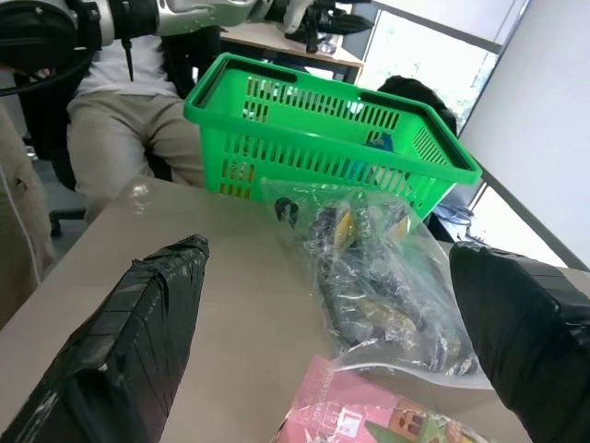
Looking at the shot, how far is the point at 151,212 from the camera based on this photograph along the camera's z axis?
1.487 ft

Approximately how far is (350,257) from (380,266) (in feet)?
0.094

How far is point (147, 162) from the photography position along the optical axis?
1.024 m

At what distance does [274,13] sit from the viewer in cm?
40.0

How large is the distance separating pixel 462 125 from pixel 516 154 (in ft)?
0.780

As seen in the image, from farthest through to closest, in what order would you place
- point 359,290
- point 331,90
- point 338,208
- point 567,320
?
point 331,90, point 338,208, point 359,290, point 567,320

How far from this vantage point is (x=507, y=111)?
0.889 meters

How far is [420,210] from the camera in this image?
48.9 cm

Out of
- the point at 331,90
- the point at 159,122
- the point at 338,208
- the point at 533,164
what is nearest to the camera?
the point at 338,208

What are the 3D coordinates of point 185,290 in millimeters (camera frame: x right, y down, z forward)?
(-24, 15, 80)

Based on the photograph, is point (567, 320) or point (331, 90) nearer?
point (567, 320)

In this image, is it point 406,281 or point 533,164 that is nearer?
point 406,281

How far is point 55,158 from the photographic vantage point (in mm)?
981

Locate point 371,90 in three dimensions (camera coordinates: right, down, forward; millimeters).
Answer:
(145, -241, 666)

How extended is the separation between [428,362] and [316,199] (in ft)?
0.686

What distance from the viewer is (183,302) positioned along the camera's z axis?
0.079 metres

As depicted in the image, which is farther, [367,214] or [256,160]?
[256,160]

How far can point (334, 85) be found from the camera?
658mm

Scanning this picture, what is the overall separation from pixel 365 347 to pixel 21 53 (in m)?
0.359

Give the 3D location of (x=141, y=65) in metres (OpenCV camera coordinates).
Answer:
(-0.437, -0.454, 1.037)

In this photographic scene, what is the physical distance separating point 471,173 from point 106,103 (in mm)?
926

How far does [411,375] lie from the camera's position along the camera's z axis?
0.275m

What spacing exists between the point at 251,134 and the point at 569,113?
2.279 ft
